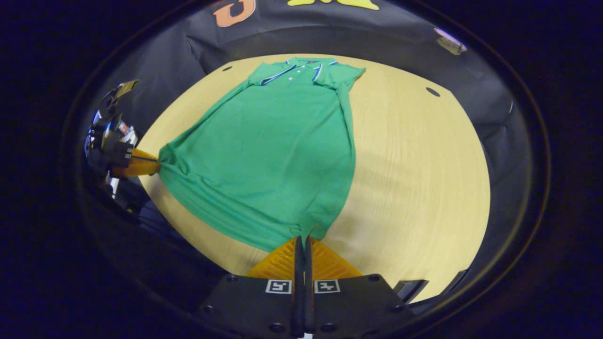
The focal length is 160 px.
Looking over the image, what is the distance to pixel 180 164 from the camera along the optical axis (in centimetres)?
22.6

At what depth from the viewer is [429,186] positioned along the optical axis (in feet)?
0.533

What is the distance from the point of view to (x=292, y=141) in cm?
22.1

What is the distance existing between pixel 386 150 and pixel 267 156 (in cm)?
17.4

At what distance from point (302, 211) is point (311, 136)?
0.407 feet

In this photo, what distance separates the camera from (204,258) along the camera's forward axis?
0.149 m

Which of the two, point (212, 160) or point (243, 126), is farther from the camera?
point (243, 126)

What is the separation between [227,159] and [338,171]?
0.170 m

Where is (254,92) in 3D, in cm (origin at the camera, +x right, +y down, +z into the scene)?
(-11.5, -22.1, 30.8)

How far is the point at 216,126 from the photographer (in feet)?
0.873

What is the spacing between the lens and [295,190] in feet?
0.606

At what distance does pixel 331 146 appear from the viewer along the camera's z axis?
0.686 ft

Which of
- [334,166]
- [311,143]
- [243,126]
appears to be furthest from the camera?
[243,126]

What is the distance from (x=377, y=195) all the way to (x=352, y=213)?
42 mm

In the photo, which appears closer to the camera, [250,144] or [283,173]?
[283,173]

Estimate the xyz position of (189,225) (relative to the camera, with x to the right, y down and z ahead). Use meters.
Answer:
(-0.178, 0.093, 0.177)

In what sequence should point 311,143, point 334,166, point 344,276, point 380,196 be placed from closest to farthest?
point 344,276 → point 380,196 → point 334,166 → point 311,143

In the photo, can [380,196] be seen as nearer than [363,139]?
Yes

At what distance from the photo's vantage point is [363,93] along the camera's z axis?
0.891 ft

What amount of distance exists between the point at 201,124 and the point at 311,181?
30.0 cm

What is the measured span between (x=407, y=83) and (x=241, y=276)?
1.925 feet

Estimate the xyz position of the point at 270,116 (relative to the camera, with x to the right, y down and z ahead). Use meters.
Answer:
(-0.058, -0.119, 0.256)

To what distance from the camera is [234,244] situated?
0.527 ft
